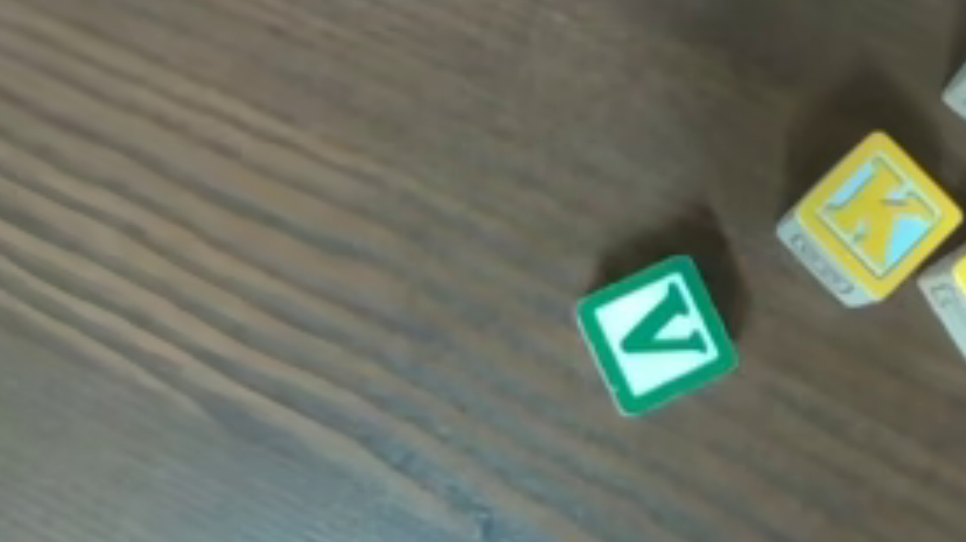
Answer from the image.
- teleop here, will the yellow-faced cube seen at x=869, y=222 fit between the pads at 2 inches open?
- Yes.
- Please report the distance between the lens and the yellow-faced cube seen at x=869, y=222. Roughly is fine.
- Looks like 27 centimeters.
